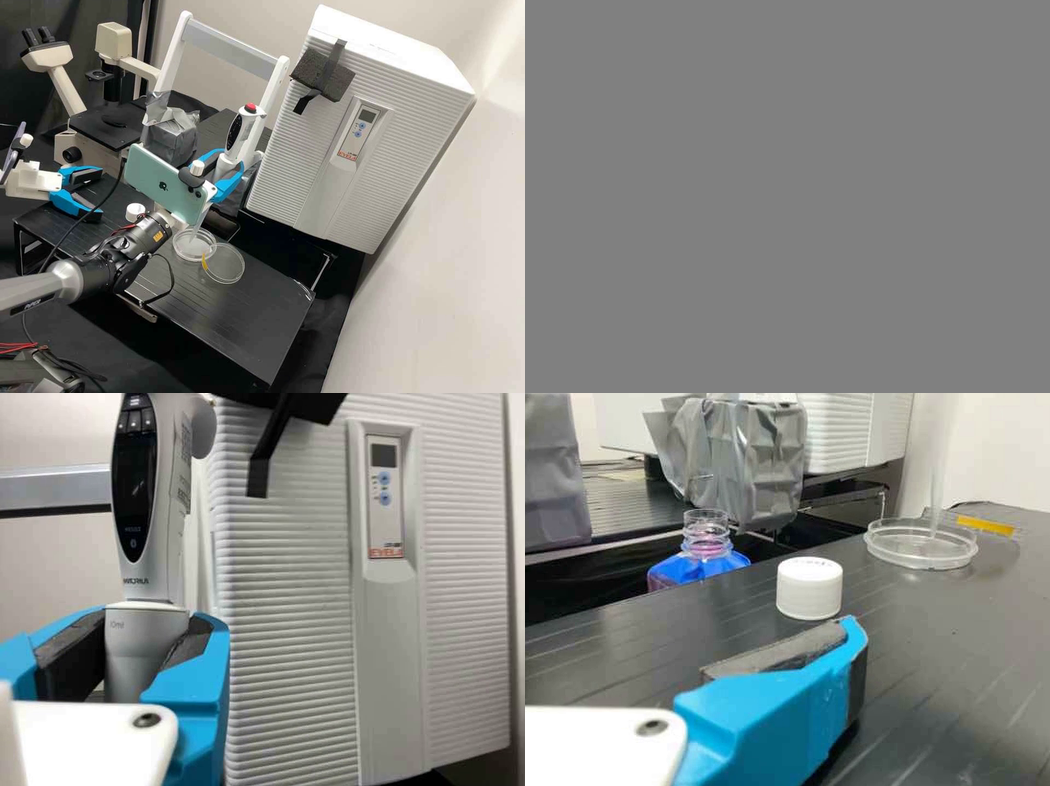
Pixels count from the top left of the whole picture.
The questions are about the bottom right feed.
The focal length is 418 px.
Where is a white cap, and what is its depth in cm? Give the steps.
Position in the image: (809, 588)
Endpoints: (776, 587), (842, 590)
Size in pixels = sqrt((842 - 776)^2 + (590 - 587)^2) = 66 px
Real size: about 3.9 cm
Distance from the camera = focal length * real size / size in pixels = 418 * 3.9 / 66 = 24.7 cm
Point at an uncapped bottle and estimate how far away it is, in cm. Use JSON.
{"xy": [701, 556], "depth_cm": 31.5}
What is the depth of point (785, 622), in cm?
23.6
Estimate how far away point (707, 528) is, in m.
0.319
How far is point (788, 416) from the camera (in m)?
0.425
